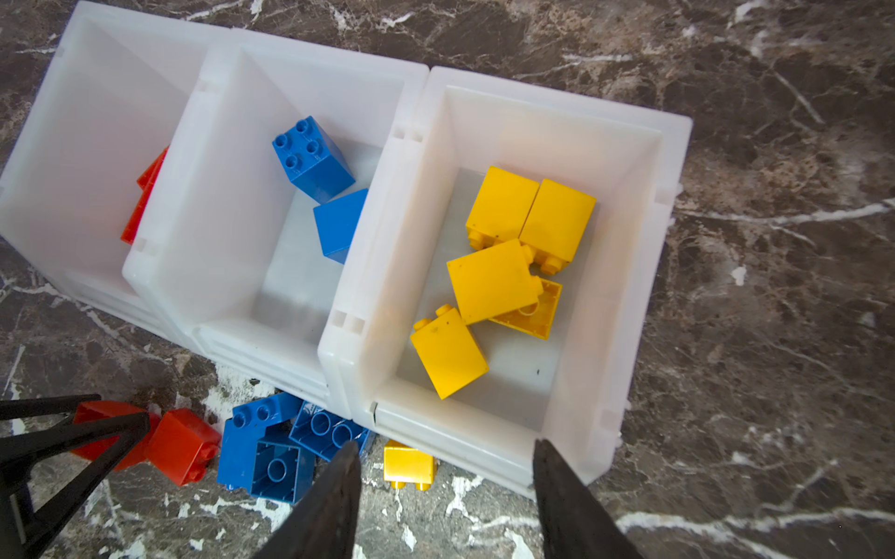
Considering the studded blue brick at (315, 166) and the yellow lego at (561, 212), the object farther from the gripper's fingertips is the studded blue brick.
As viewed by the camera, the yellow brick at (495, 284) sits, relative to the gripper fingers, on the right.
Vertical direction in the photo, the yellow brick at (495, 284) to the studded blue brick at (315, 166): up.
